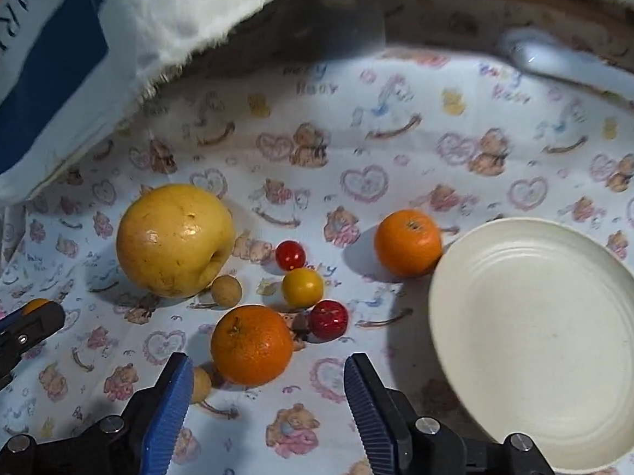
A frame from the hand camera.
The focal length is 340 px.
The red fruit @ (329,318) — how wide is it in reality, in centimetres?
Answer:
2.6 centimetres
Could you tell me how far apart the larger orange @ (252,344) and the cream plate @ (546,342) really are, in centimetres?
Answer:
18.9 centimetres
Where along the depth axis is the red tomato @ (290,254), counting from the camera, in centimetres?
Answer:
25.4 centimetres
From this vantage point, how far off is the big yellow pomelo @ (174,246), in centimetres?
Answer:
21.5 centimetres
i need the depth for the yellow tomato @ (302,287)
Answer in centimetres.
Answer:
22.1 centimetres
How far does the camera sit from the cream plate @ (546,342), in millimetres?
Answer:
156 millimetres
